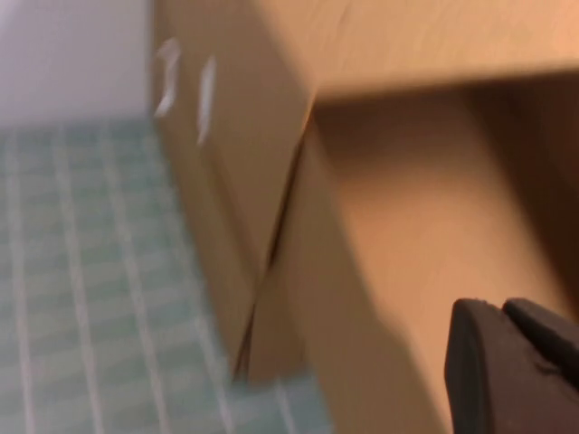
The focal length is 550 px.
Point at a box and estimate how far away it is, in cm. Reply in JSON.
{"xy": [264, 347], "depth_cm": 40.4}
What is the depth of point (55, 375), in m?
0.454
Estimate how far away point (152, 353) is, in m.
0.477
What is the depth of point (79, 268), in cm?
52.2
